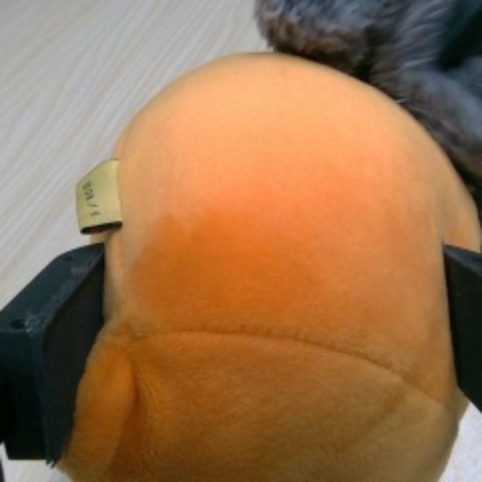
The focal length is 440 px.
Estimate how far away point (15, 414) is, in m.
0.066
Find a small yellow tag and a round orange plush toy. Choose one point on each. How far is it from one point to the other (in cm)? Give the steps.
Small yellow tag: pixel (97, 191), depth: about 9.0 cm
Round orange plush toy: pixel (268, 376), depth: about 7.2 cm
Difference in the image plane: about 4.7 cm
Depth difference = 9.0 - 7.2 = 1.8 cm
Total distance = sqrt(difference in the image plane^2 + depth difference^2) = sqrt(4.7^2 + 1.8^2) = 5.0 cm
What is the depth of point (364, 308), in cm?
7.6
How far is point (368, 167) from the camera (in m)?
0.089
